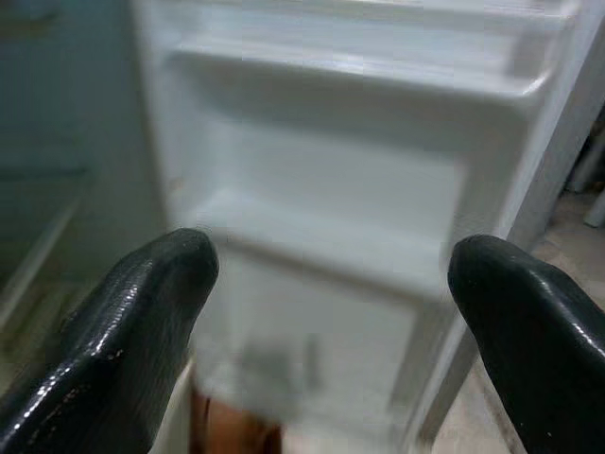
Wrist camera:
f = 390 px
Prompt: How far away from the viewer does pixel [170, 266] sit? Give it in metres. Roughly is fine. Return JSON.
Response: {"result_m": 0.08}

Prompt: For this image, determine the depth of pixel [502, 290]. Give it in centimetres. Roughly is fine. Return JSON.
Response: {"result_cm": 8}

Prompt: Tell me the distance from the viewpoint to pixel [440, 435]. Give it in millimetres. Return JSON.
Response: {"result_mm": 868}

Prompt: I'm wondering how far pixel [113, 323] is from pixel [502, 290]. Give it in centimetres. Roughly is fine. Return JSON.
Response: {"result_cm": 7}

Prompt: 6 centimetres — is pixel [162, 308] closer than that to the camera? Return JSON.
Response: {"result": false}

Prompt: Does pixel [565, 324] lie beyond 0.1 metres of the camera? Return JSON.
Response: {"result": false}

